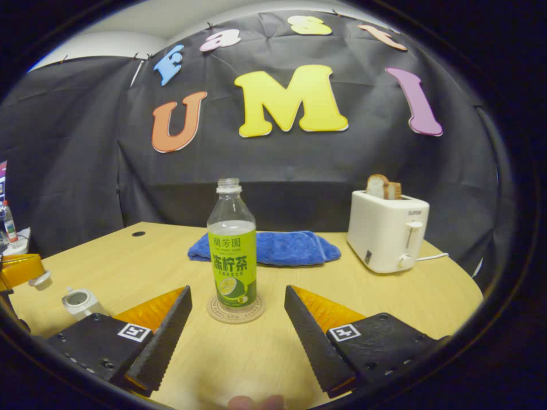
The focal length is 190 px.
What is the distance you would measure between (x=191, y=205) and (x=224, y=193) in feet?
1.71

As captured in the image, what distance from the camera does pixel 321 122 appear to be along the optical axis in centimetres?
49.7

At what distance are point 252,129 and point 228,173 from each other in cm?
19.3

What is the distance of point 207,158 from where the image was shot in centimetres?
61.5

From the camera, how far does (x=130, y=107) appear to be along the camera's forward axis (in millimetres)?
721

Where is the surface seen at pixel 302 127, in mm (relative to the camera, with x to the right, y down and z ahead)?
(100, -269, 515)

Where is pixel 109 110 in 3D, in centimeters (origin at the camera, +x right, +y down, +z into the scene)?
(-98.2, -71.5, 62.4)

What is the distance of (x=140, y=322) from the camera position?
0.06 metres

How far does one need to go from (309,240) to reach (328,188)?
180 mm

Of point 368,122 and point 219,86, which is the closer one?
point 368,122

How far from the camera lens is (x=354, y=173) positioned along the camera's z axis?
49.6 centimetres

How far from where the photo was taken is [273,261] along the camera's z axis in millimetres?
390

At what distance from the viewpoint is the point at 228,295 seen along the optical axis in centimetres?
21.6

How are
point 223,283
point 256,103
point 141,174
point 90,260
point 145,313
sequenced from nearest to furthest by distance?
point 145,313
point 223,283
point 90,260
point 256,103
point 141,174

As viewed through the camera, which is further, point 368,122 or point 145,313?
point 368,122

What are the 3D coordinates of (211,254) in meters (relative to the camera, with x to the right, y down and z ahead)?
(-0.077, 0.072, 0.214)

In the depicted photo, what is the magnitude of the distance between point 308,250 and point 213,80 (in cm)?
81.7

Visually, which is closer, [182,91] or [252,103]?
[252,103]

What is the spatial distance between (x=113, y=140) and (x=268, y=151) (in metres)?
0.97

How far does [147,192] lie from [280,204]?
2.095 feet

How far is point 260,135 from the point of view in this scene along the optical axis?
1.818 feet

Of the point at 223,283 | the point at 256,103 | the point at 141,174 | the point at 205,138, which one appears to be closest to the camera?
the point at 223,283

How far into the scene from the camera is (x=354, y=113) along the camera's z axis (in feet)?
1.51
